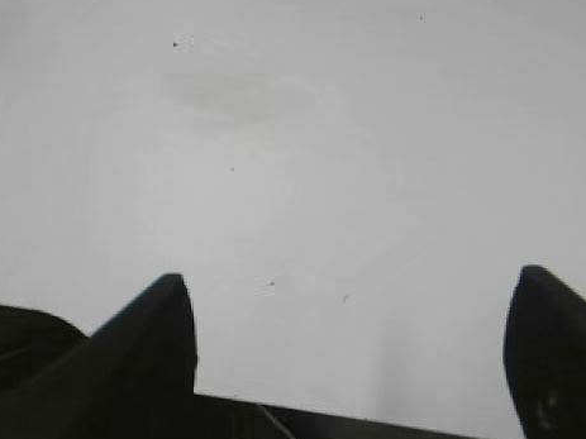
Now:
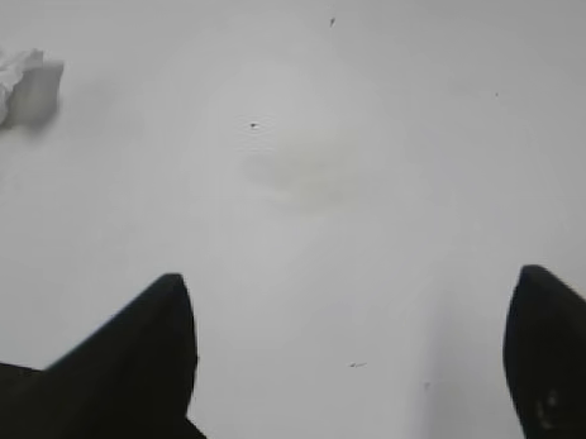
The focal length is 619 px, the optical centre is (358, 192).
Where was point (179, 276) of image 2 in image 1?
on the gripper
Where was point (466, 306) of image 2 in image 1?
[384, 222]
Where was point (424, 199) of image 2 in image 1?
[346, 119]
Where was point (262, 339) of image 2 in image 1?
[176, 256]
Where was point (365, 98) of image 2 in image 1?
[290, 21]
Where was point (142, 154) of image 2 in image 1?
[55, 69]
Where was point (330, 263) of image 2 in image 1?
[250, 180]
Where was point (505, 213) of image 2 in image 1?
[424, 133]
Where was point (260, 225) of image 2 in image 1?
[178, 142]
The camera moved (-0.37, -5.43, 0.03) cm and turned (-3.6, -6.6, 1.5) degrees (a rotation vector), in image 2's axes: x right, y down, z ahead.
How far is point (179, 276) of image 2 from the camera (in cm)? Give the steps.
Same point in image 1: it moves with the camera, so can't triangulate
Depth by eye ≈ 11.3 cm
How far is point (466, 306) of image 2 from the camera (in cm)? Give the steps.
Same point in image 1: (384, 222)
Lens distortion: small
Corrected for the turn = (384, 222) rotated by (3.6, 6.6, -1.5) degrees = (456, 182)
Shift in y = 182 - 306 = -124 px
Pixels from centre = 182 - 192 = -10 px
Depth = (focal length * move down - pixels from centre * move ahead) / shift = (619 * (-5.43) - (-10) * 0.03) / (-124) = (-3361.17 - (-0.3)) / (-124) = -3360.87 / (-124) = 27.1 cm
